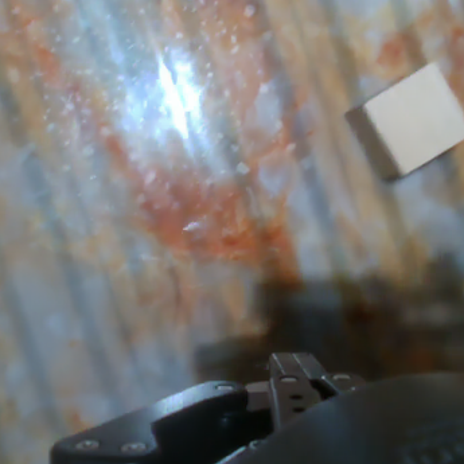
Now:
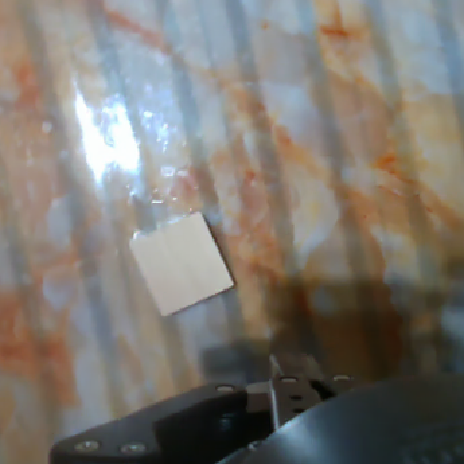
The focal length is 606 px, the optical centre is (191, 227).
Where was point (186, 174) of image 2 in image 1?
[391, 39]
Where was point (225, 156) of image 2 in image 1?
[431, 15]
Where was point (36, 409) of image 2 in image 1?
[267, 295]
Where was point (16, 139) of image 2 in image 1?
[219, 29]
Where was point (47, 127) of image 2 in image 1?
[250, 10]
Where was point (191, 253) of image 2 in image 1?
[429, 107]
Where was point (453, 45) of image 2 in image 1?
out of view
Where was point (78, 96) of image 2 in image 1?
out of view
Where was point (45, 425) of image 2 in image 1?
[276, 309]
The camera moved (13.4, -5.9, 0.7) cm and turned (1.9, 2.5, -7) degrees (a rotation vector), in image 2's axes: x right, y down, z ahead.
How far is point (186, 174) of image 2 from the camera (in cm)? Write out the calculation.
In image 1: (391, 39)
Lens distortion: small
Corrected for the turn = (391, 39) rotated by (-1.9, -2.5, 7) degrees = (380, 87)
Shift in x = 380 - 186 = 194 px
Pixels from centre = 380 - 191 = 189 px
Depth = (focal length * move right - pixels from centre * move ahead) / shift = (606 * 13.4 - 189 * 0.7) / 194 = (8120.4 - 132.3) / 194 = 7988.1 / 194 = 41.2 cm
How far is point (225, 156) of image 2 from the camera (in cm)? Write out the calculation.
In image 1: (431, 15)
Lens distortion: small
Corrected for the turn = (431, 15) rotated by (-1.9, -2.5, 7) degrees = (421, 69)
Shift in x = 421 - 225 = 196 px
Pixels from centre = 421 - 191 = 230 px
Depth = (focal length * move right - pixels from centre * move ahead) / shift = (606 * 13.4 - 230 * 0.7) / 196 = (8120.4 - 161) / 196 = 7959.4 / 196 = 40.6 cm
